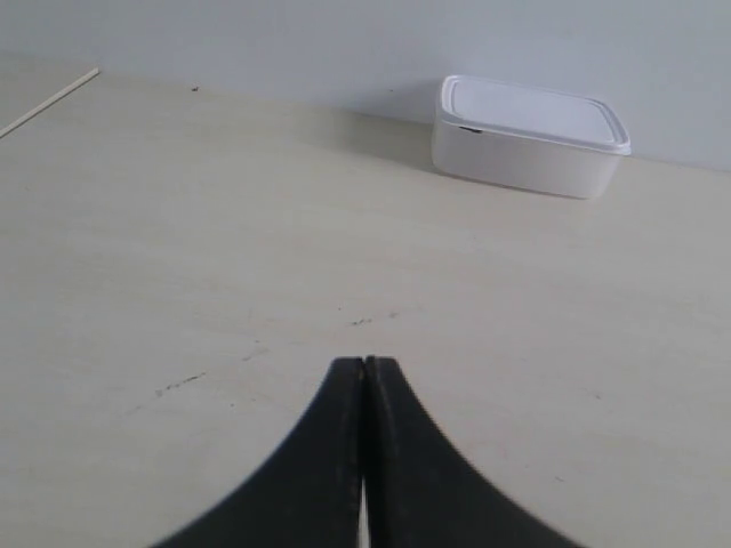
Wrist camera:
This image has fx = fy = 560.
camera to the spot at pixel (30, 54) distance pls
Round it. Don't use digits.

sixty-seven centimetres

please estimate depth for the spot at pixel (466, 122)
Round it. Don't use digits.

fifty-two centimetres

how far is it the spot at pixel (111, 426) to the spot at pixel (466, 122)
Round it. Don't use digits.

thirty-eight centimetres

